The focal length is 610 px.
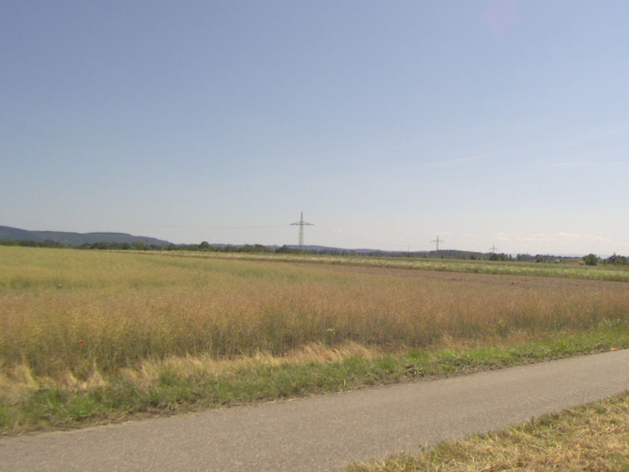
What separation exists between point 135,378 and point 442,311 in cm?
720

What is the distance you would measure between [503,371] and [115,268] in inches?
760

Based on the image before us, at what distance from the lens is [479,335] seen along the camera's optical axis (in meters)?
13.8

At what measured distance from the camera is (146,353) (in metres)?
9.96

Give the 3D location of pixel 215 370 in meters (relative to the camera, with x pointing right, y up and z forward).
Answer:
(-1.48, -1.97, 9.26)

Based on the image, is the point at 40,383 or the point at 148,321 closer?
the point at 40,383

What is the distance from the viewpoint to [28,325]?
28.2 ft

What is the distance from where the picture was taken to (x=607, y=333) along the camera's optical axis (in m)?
15.3

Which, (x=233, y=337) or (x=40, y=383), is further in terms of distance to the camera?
(x=233, y=337)

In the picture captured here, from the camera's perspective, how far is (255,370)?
944 centimetres

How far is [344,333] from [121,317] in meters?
4.33

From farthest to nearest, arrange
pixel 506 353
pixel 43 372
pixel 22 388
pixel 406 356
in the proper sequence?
pixel 506 353, pixel 406 356, pixel 43 372, pixel 22 388

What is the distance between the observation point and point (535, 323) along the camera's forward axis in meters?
15.0

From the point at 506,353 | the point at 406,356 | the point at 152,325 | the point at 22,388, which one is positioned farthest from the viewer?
the point at 506,353

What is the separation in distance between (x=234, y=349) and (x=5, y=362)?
12.7 feet

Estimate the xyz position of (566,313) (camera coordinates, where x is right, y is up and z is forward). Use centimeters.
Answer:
(704, -208, 1627)

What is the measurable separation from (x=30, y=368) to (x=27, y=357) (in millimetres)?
174

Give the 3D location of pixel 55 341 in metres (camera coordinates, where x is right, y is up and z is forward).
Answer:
(-3.59, -1.43, 8.76)

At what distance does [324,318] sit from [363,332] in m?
1.01

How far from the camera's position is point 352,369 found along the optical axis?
955 cm

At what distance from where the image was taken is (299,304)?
1245cm

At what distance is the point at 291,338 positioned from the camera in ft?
41.0

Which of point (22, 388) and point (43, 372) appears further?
point (43, 372)
